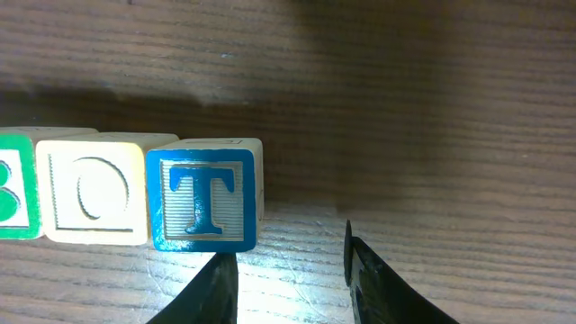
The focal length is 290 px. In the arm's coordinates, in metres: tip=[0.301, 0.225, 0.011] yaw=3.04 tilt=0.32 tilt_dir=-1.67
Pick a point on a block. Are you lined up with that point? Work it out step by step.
Block: pixel (204, 175)
Going straight down, the gripper lands at: (285, 243)
Offset right in the picture ~ -0.021 m
Offset up in the picture ~ 0.032 m
Picture right, in the arm's axes = (cos(yaw), sin(yaw)) = (cos(3.04), sin(3.04)) = (-0.995, 0.101)
Picture up, in the arm's axes = (-sin(yaw), cos(yaw)) = (-0.101, -0.995)
Move = offset right * picture right + offset up * picture up = -0.021 * (-0.995, 0.101) + 0.032 * (-0.101, -0.995) = (0.018, -0.034) m
Goal = tip + move = (0.301, 0.225) + (0.018, -0.034) = (0.319, 0.191) m
Distance to move = sqrt(0.018**2 + (-0.034)**2) = 0.038 m
Lined up (within 0.02 m)? 0.038 >= 0.02, so no
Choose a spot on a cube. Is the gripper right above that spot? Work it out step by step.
Cube: pixel (21, 220)
Going straight down, the gripper lands at: (285, 243)
Offset right in the picture ~ -0.075 m
Offset up in the picture ~ 0.018 m
Picture right, in the arm's axes = (cos(yaw), sin(yaw)) = (cos(3.04), sin(3.04)) = (-0.995, 0.101)
Picture up, in the arm's axes = (-sin(yaw), cos(yaw)) = (-0.101, -0.995)
Move = offset right * picture right + offset up * picture up = -0.075 * (-0.995, 0.101) + 0.018 * (-0.101, -0.995) = (0.073, -0.025) m
Goal = tip + move = (0.301, 0.225) + (0.073, -0.025) = (0.374, 0.200) m
Distance to move = sqrt(0.073**2 + (-0.025)**2) = 0.077 m
Lined up (within 0.02 m)? 0.077 >= 0.02, so no
